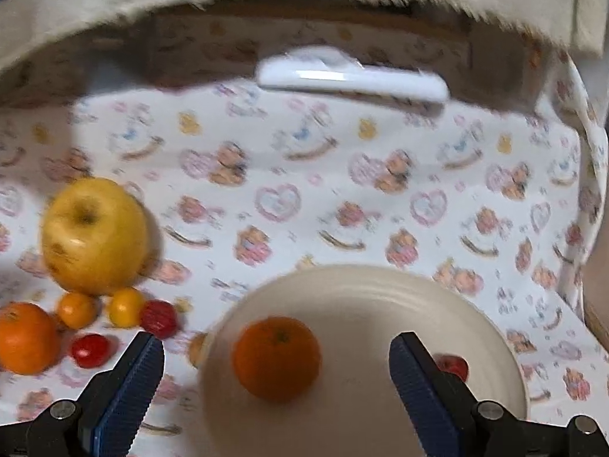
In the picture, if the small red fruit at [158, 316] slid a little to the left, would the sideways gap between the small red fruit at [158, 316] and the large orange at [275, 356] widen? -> yes
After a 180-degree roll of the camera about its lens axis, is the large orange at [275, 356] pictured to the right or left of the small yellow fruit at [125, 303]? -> left
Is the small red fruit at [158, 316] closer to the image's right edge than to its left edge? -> no
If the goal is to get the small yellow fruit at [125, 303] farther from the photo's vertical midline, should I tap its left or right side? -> right
